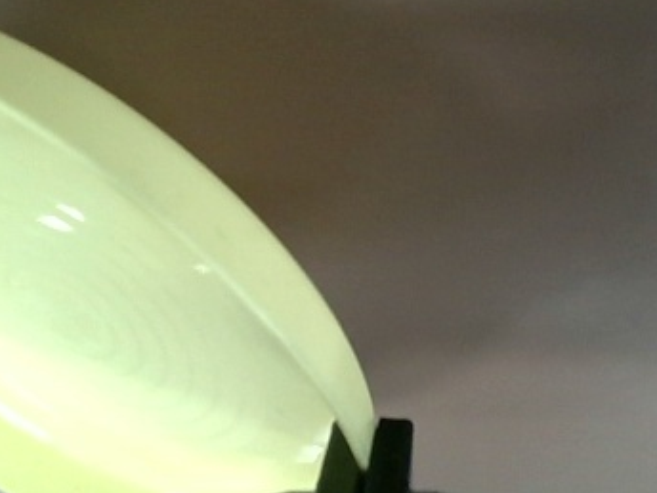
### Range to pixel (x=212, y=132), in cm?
roughly 20.2 cm

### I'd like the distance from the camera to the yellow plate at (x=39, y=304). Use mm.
roughly 192 mm

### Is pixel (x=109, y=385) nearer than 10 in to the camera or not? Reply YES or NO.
YES

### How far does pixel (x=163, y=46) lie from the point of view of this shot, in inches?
roughly 7.4 in

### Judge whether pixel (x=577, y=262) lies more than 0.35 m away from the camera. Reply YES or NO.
NO

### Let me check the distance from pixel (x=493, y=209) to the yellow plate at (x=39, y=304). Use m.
roughly 0.117 m

